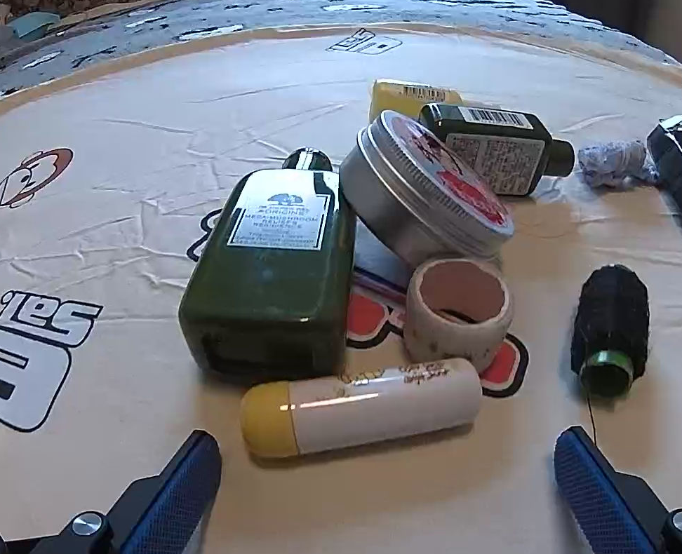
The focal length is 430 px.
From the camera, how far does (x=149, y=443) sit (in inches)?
4.53

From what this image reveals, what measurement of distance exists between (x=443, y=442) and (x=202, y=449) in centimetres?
6.7

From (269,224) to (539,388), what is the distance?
0.338 feet

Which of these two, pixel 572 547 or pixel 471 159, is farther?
pixel 471 159

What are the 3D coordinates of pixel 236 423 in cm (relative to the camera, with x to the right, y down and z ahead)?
(-3.2, 4.3, 12.1)

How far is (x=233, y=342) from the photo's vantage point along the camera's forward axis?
0.387 ft

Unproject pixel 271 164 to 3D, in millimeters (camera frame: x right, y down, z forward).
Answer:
(-39, -62, 230)

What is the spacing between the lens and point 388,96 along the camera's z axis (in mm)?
240

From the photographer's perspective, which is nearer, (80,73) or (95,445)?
(95,445)

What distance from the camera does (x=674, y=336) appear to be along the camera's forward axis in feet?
0.450

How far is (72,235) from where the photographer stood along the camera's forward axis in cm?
19.6

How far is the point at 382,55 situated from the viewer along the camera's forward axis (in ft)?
1.274

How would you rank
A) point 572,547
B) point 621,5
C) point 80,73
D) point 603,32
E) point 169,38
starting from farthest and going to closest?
point 621,5 > point 603,32 > point 169,38 > point 80,73 > point 572,547

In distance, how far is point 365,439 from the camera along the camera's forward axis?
109 mm

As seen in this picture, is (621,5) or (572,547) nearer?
(572,547)

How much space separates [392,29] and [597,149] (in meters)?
0.344

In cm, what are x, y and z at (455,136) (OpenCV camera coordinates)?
(5.0, -6.4, 18.2)

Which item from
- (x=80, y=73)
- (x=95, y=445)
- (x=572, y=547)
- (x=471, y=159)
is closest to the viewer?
(x=572, y=547)

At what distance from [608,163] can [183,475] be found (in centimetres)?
24.4

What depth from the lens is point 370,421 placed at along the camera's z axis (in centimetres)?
10.8

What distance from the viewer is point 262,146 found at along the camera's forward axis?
9.75 inches

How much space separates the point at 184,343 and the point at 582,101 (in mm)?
383

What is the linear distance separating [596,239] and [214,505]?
7.71 inches
